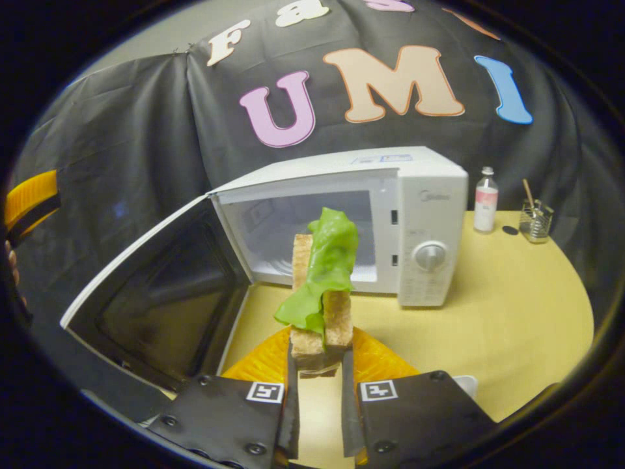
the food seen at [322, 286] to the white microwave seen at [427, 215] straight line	184 millimeters
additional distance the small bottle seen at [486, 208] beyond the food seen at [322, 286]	263 millimeters
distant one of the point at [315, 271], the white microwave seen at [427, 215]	the white microwave seen at [427, 215]
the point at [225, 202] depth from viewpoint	338 millimeters
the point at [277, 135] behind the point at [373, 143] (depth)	102 millimeters
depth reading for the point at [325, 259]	110 millimeters
